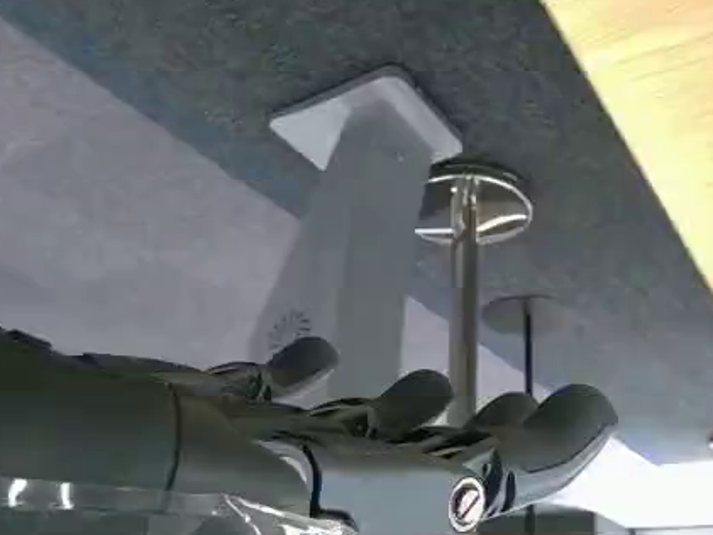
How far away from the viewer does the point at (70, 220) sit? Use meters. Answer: Approx. 2.12 m.
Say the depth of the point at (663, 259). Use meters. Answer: Approx. 2.04 m.
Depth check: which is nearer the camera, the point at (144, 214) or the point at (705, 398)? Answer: The point at (144, 214).
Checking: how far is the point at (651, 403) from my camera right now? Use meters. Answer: Approx. 3.19 m.
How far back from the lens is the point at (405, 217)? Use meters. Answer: Approx. 1.47 m.
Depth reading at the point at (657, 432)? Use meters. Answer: Approx. 3.56 m.
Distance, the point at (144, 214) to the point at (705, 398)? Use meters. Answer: Approx. 2.42 m.
